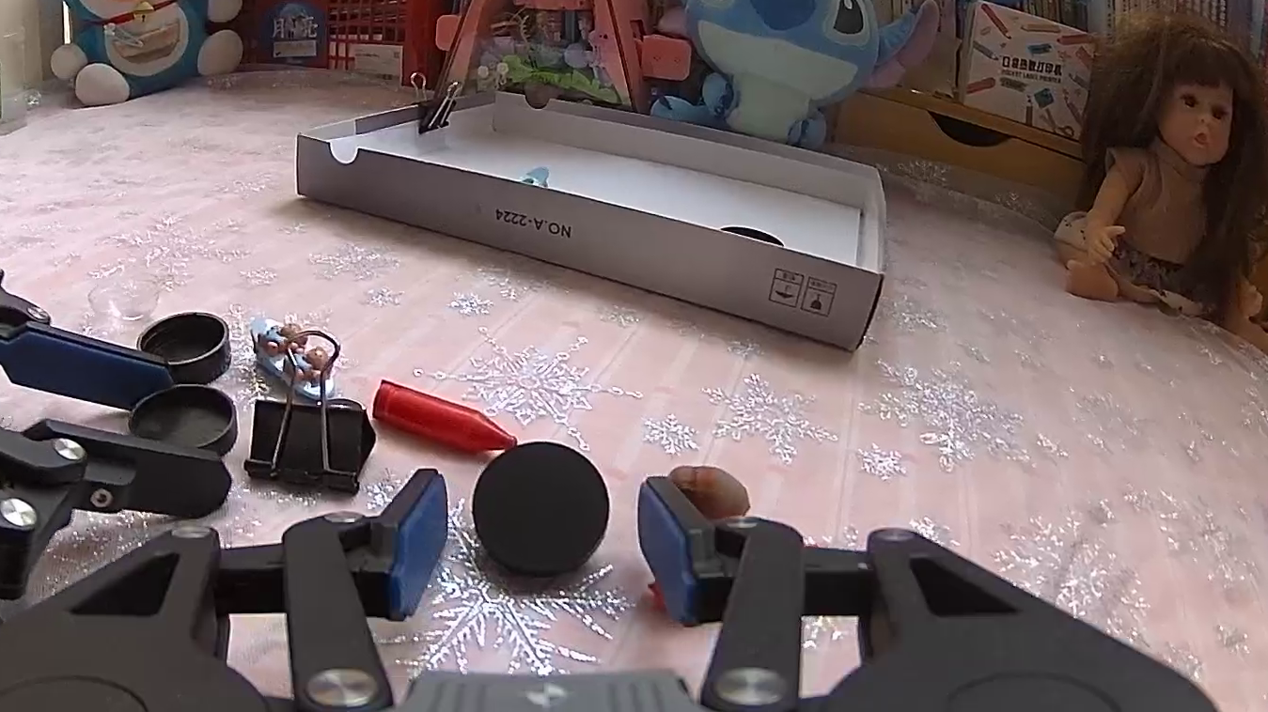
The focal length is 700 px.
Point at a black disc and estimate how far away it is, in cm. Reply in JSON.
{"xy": [541, 507], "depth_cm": 14.9}
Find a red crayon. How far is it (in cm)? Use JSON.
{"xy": [441, 418], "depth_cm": 19.4}
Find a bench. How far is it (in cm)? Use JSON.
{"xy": [934, 397], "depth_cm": 24.3}
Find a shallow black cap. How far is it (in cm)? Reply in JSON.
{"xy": [184, 421], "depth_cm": 18.3}
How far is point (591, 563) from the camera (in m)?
0.152
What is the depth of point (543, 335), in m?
0.259
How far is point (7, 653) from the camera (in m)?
0.049
